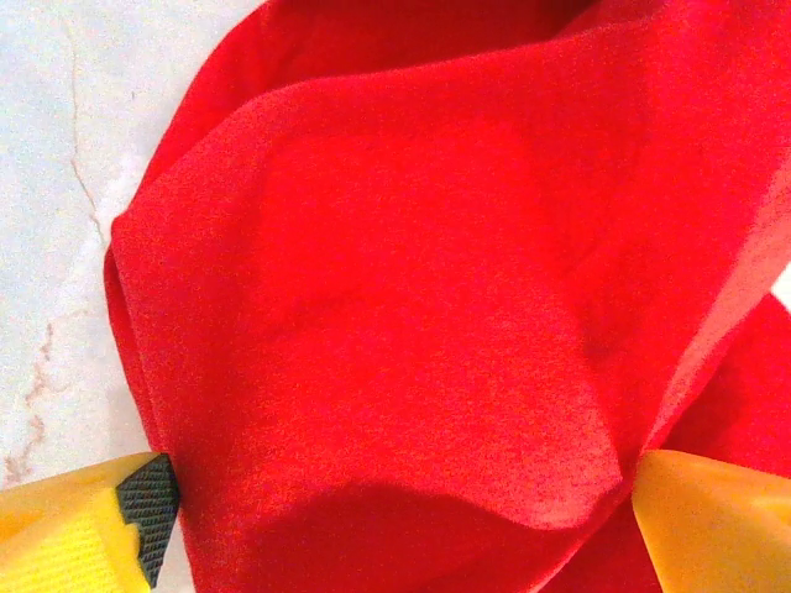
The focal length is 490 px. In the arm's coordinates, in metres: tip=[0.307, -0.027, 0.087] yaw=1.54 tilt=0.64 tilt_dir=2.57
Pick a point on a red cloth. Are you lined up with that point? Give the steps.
Red cloth: at (424, 326)
Spot straight below the gripper: (404, 476)
Error right in the picture ≈ 0.002 m
Error up in the picture ≈ 0.029 m
Picture right, in the arm's axes = (cos(yaw), sin(yaw)) = (cos(1.54), sin(1.54)) = (0.031, 1.000)
Picture up, in the arm's axes = (-sin(yaw), cos(yaw)) = (-1.000, 0.031)
Move = error right × picture right + error up × picture up = 0.002 × (0.031, 1.000) + 0.029 × (-1.000, 0.031) = (-0.029, 0.003) m
New position = tip + move = (0.307, -0.027) + (-0.029, 0.003) = (0.278, -0.024) m
Distance to move = √((-0.029)² + 0.003²) = 0.029 m
Lined up (within 0.02 m)? 0.029 ≥ 0.02, so no
